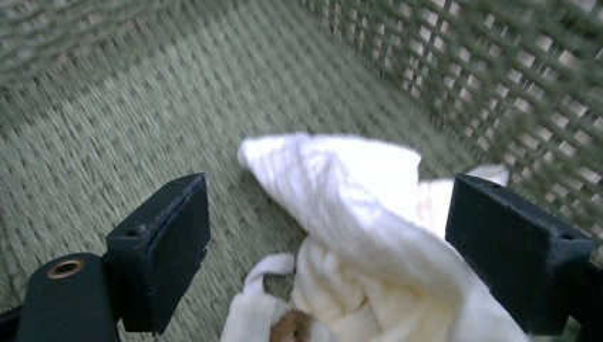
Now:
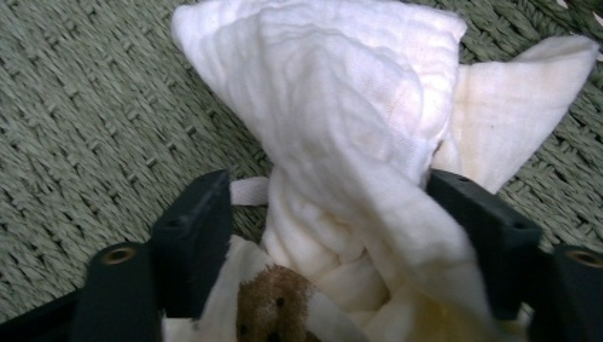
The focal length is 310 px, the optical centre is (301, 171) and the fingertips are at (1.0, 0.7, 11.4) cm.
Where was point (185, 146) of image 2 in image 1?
[236, 230]
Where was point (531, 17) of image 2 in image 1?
[469, 153]
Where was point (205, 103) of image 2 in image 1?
[253, 200]
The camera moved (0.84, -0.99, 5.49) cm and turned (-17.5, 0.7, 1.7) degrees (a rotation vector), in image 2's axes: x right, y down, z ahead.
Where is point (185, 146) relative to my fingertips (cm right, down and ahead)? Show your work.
In image 1: (236, 230)
Lens distortion: small
Corrected for the turn = (236, 230) rotated by (17.5, -0.7, -1.7) degrees = (233, 136)
Shift in x = 233 - 185 = 48 px
Pixels from centre = 233 - 301 = -68 px
Depth = (focal length · move right - pixels from centre · move ahead) / shift = (310 · 0.84 - (-68) · 5.49) / 48 = (260.4 - (-373.32)) / 48 = 633.72 / 48 = 13.2 cm
Right of the camera = (x - centre x) · depth / focal length = (185 - 301) · 13.2 / 310 = -4.9 cm
Down from the camera = (y - centre y) · depth / focal length = (146 - 171) · 13.2 / 310 = -1.1 cm
Offset = (right, down, depth) - fingertips = (-4.9, -1.1, 13.2) - (1.0, 0.7, 11.4) = (-5.9, -1.8, 1.8) cm
Between the fingers? no
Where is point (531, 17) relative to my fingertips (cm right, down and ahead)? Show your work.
In image 1: (469, 153)
Lens distortion: small
Corrected for the turn = (469, 153) rotated by (17.5, -0.7, -1.7) degrees = (474, 48)
Shift in x = 474 - 531 = -57 px
Pixels from centre = 474 - 301 = 173 px
Depth = (focal length · move right - pixels from centre · move ahead) / shift = (310 · 0.84 - 173 · 5.49) / (-57) = (260.4 - 949.77) / (-57) = -689.37 / (-57) = 12.1 cm
Right of the camera ≈ 9.1 cm
Down from the camera ≈ -6.1 cm
Offset = (right, down, depth) - fingertips = (9.1, -6.1, 12.1) - (1.0, 0.7, 11.4) = (8.1, -6.8, 0.7) cm
Between the fingers? no
